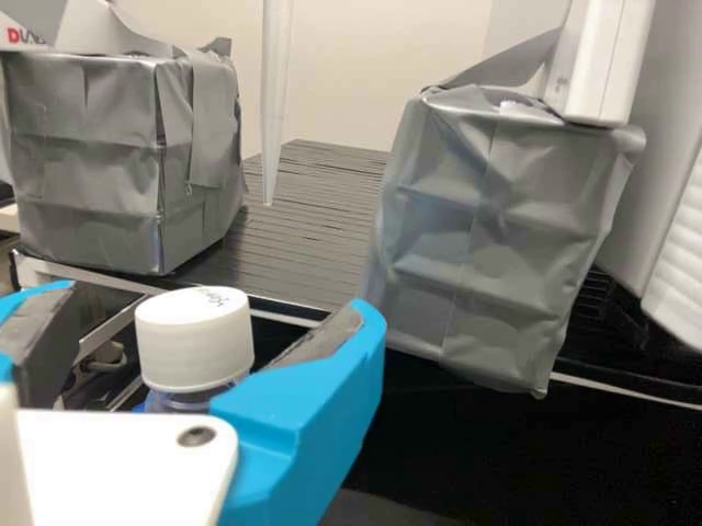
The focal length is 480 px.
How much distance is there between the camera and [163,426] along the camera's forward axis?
0.065 m

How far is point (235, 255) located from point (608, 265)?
8.73 inches

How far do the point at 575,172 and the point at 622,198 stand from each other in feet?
0.219

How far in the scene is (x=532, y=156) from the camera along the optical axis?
181 millimetres

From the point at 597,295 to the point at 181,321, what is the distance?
0.684 ft

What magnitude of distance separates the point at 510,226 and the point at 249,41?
63.9cm

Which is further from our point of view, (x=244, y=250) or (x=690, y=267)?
(x=244, y=250)

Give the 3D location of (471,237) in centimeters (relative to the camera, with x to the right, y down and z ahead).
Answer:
(5.0, -1.1, 20.0)

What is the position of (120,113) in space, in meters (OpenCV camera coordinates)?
(-0.116, -0.076, 0.243)

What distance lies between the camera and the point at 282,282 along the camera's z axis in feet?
0.970

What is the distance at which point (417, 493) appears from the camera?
0.295 metres

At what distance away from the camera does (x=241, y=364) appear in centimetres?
17.8

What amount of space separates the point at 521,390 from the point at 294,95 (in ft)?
2.038

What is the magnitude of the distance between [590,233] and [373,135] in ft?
1.851

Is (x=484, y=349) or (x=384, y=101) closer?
(x=484, y=349)

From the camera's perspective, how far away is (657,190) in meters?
0.205

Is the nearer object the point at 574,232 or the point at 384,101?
the point at 574,232

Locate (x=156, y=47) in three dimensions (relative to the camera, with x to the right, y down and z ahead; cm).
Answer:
(-11.4, -12.7, 28.4)

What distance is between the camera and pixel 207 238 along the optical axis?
1.036 feet

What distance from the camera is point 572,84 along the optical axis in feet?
0.549

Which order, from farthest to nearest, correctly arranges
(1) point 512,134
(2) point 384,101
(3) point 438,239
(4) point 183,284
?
(2) point 384,101 → (4) point 183,284 → (3) point 438,239 → (1) point 512,134

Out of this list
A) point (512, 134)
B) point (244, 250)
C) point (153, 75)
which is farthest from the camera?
point (244, 250)

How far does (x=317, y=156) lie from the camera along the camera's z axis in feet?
2.069
